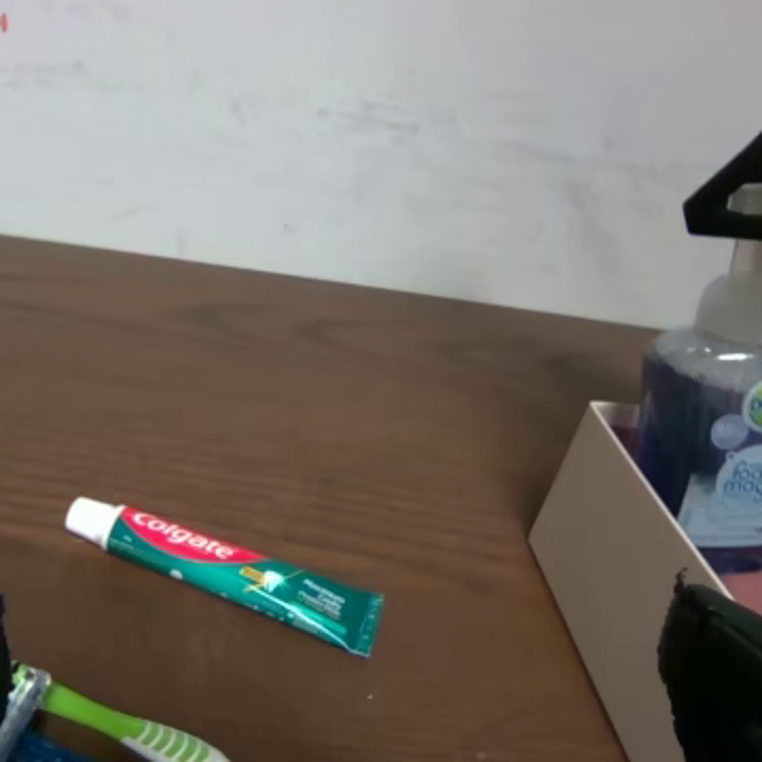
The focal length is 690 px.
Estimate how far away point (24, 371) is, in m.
0.422
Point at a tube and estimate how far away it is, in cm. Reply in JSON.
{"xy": [329, 610], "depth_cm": 29.7}
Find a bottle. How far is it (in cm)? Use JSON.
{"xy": [744, 388], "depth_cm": 27.8}
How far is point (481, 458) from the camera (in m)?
0.430
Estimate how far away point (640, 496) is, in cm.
27.2
